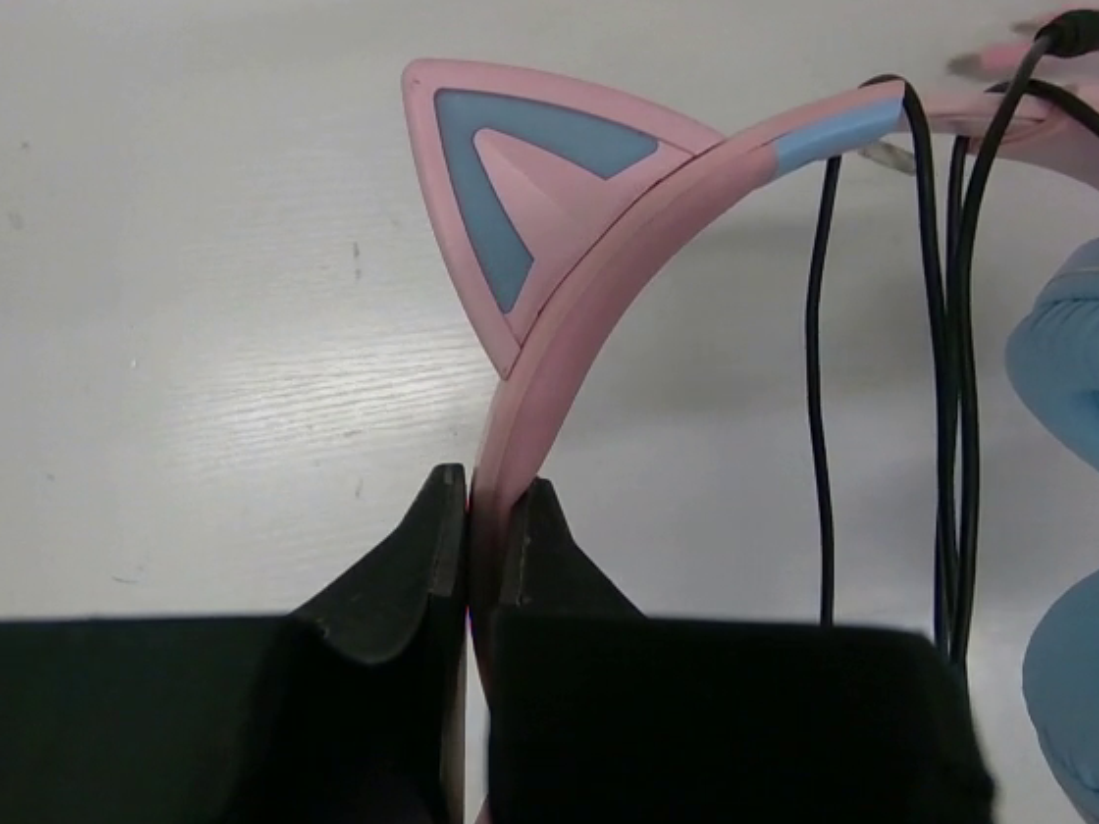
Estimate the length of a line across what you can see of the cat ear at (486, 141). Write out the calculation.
True span ≈ 4.0 cm
Endpoints: (407, 69), (595, 241)
Apparent span = sqrt((595 - 407)^2 + (241 - 69)^2) = 255 px
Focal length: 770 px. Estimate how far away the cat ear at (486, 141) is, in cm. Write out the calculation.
Depth = focal length * true span / apparent span = 770 * 4.0 / 255 = 12.1 cm
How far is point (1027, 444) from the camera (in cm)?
34.0
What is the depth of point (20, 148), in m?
0.34
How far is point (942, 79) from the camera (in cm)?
33.2
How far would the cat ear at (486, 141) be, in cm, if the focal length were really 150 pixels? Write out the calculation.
Depth = focal length * true span / apparent span = 150 * 4.0 / 255 = 2.4 cm
